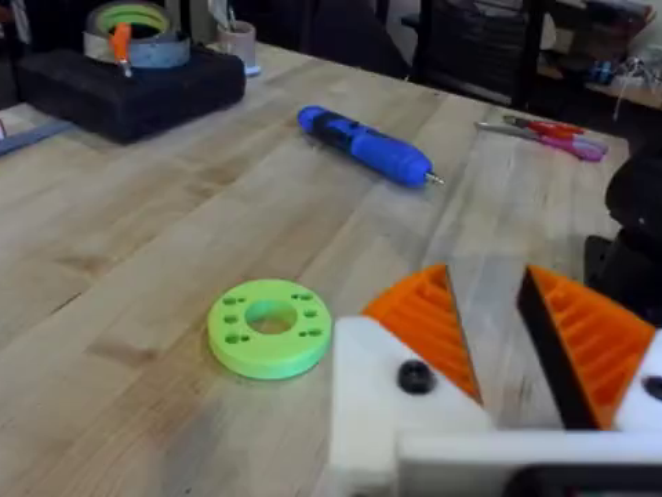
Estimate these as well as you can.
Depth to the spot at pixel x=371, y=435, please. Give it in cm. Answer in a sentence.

In this image, the depth of the spot at pixel x=371, y=435 is roughly 9.8 cm.

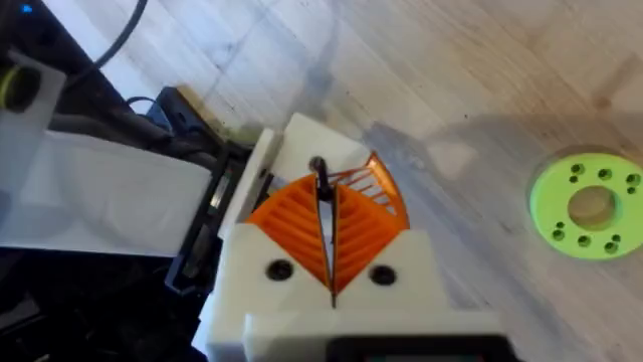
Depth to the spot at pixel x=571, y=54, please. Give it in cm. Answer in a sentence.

In this image, the depth of the spot at pixel x=571, y=54 is roughly 30.7 cm.

